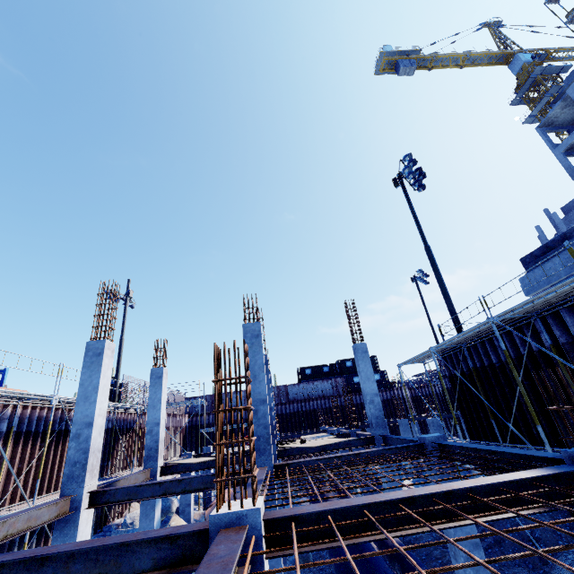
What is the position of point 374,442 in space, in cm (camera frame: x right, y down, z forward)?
(390, 695, 1281)

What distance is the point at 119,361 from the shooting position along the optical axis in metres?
23.4

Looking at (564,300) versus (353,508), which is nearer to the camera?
(353,508)

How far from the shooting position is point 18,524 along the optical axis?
5.98 metres

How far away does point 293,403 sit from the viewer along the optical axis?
1423 inches

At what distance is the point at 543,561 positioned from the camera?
26.0 ft

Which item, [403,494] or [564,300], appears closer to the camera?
[403,494]

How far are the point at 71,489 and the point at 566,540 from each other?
13.8 metres

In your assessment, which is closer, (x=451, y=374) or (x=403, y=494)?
(x=403, y=494)

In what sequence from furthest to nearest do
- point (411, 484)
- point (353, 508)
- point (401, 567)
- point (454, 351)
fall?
point (454, 351)
point (401, 567)
point (411, 484)
point (353, 508)

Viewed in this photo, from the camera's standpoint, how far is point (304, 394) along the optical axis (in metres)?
38.9

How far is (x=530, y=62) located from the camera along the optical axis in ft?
146

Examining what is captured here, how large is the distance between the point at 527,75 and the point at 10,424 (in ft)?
228

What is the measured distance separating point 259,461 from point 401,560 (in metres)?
4.70

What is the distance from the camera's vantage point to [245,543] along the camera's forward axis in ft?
10.7

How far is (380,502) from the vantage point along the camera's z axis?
355cm

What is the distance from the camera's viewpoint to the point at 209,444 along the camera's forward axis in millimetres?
34094

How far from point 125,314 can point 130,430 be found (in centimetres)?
947

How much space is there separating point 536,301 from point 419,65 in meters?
56.1

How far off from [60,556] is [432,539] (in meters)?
12.2

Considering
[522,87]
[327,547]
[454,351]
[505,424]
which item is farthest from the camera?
[522,87]

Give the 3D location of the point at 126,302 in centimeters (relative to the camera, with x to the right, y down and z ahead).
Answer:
(-1429, 140, 2562)

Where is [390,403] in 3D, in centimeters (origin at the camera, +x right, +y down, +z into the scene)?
(1308, 1467, 3625)
